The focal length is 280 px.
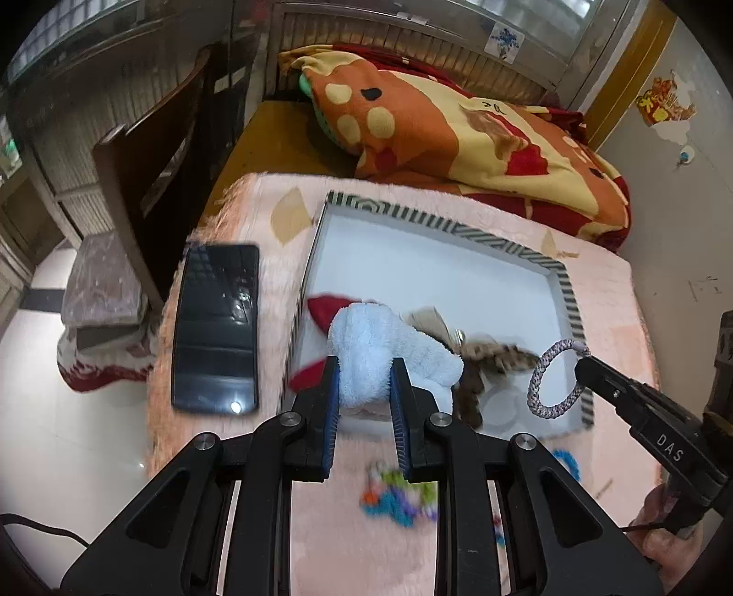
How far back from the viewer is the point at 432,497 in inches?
7.33

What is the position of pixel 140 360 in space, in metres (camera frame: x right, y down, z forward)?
(-0.534, 0.145, 0.513)

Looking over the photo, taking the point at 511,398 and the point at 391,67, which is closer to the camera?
the point at 511,398

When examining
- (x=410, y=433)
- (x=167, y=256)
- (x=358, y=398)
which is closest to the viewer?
(x=410, y=433)

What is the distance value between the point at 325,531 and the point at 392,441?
95 mm

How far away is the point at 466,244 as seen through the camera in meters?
0.318

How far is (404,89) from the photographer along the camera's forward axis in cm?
28.6

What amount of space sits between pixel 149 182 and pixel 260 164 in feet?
0.503

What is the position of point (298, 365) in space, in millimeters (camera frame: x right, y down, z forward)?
(-52, 53, 220)

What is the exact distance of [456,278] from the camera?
300 millimetres

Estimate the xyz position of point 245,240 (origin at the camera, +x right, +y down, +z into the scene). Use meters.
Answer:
(-0.117, -0.060, 0.261)

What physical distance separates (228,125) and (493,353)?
0.722 meters

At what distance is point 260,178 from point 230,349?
19.0 cm

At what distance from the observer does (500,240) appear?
0.992 ft

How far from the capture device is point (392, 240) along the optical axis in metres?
0.304

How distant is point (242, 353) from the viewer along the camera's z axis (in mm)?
210

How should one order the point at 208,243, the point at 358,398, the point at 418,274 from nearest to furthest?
the point at 358,398
the point at 208,243
the point at 418,274

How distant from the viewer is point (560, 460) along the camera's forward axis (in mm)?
225

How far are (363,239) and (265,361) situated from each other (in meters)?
0.159

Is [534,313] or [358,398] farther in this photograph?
[534,313]

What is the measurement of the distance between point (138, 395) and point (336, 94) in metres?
1.113

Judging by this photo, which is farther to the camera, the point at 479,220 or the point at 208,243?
the point at 479,220

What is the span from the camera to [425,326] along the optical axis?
0.231m
